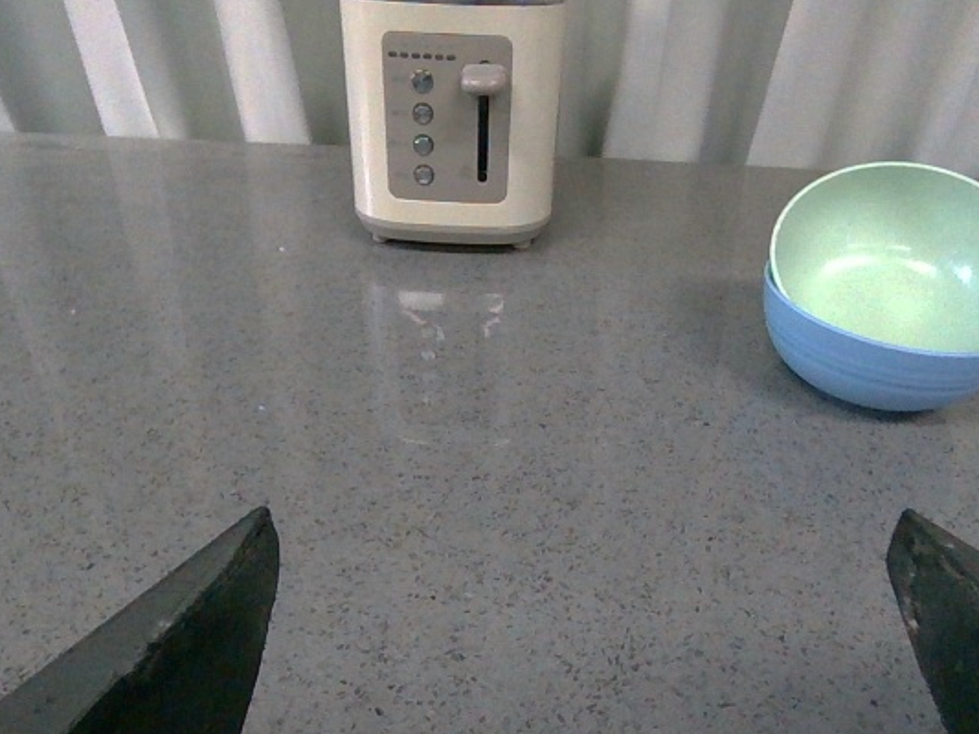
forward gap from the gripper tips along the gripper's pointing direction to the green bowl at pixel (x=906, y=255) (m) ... 0.325
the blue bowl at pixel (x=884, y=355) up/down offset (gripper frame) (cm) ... 8.9 down
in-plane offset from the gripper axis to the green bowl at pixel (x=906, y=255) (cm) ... 22.3 to the right, 7.9 down
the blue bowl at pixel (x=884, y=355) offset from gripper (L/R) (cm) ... 16.6 to the right
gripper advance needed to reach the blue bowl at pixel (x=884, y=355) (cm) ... 22.2
